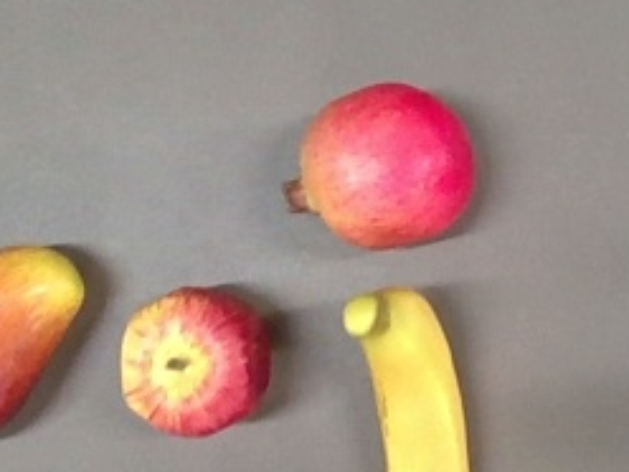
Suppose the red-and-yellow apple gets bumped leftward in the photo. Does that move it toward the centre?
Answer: no
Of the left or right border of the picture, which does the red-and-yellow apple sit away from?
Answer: right
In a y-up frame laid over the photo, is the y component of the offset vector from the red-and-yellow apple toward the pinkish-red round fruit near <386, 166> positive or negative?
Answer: positive
